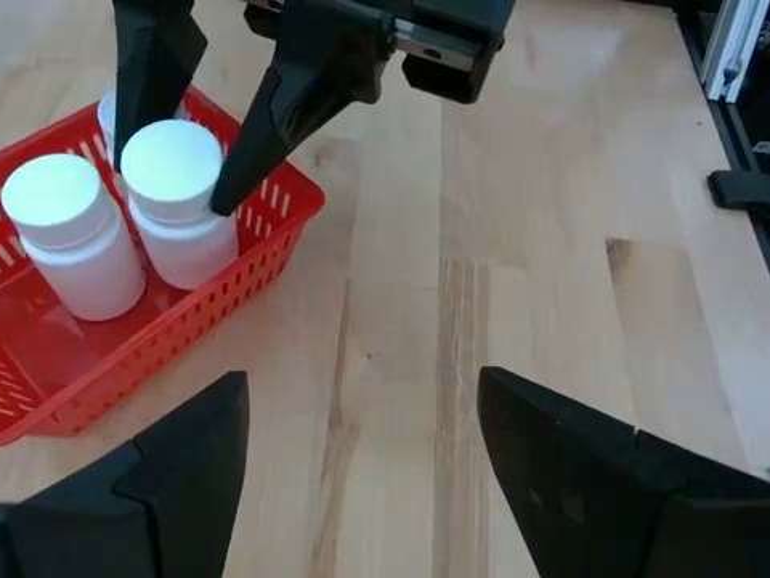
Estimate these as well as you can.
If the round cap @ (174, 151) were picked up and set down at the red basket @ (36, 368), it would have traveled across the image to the left.
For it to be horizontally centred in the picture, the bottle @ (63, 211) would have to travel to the right.
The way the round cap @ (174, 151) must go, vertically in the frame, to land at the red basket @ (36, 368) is down.
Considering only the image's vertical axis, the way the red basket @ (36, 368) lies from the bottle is down.
